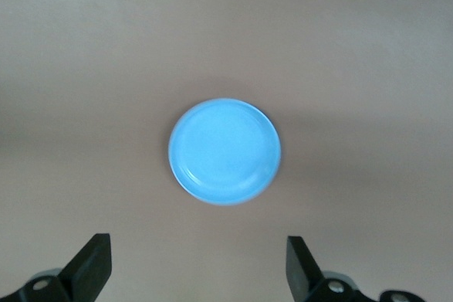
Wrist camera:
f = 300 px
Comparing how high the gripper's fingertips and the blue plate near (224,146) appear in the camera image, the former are lower.
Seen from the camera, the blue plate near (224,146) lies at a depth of 21.9 inches.
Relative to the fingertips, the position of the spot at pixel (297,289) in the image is lower.
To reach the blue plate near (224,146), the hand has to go right.
